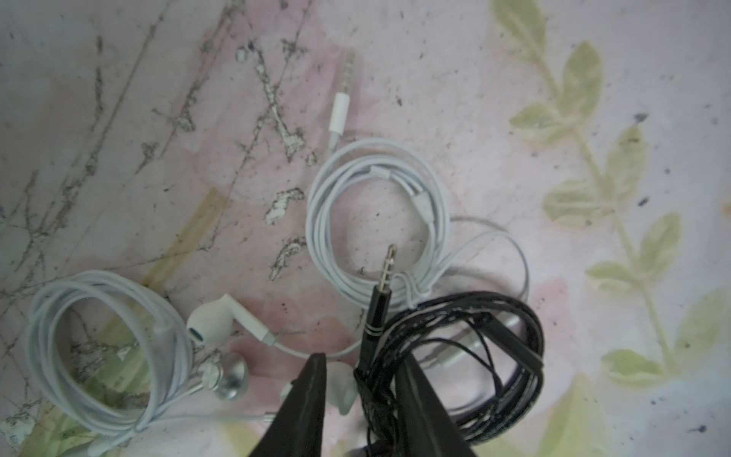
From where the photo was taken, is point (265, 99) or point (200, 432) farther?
point (200, 432)

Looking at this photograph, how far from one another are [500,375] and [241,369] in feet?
0.355

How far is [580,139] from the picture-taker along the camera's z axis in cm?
9.3

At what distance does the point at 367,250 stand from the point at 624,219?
0.098 m

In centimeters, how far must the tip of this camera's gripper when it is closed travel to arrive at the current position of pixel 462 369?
4.6

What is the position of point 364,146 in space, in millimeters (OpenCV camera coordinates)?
(2, -26, 94)

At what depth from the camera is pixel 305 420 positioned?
0.212 ft

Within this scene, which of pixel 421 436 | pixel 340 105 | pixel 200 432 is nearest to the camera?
pixel 421 436

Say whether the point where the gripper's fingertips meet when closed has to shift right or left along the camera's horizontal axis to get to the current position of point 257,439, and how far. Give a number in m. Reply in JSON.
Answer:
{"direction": "left", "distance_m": 0.047}

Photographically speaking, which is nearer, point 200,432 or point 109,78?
point 109,78

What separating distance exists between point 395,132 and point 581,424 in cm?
14.2

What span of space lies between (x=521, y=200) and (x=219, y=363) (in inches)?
5.11

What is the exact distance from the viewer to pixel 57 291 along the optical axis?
9.7cm

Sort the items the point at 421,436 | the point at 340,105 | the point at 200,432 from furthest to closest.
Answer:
the point at 200,432
the point at 340,105
the point at 421,436

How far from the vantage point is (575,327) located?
10.5 cm

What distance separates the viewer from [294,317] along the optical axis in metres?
0.106

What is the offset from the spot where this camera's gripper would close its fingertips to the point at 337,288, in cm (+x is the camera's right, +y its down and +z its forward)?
(-0.9, -2.7, 0.1)

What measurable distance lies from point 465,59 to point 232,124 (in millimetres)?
86

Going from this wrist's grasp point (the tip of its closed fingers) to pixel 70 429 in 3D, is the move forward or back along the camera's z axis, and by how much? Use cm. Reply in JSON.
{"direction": "forward", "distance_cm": 2.2}

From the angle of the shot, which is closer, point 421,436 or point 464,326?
point 421,436

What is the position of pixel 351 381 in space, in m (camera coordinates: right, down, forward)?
(-0.003, 0.057, 0.099)

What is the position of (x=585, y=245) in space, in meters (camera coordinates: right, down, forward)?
(0.087, 0.008, 0.099)

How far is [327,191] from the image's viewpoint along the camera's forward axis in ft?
0.304

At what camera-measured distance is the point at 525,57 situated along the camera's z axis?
0.089 meters

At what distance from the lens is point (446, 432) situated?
0.060 metres

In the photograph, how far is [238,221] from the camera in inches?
3.92

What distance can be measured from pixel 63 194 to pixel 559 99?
188 mm
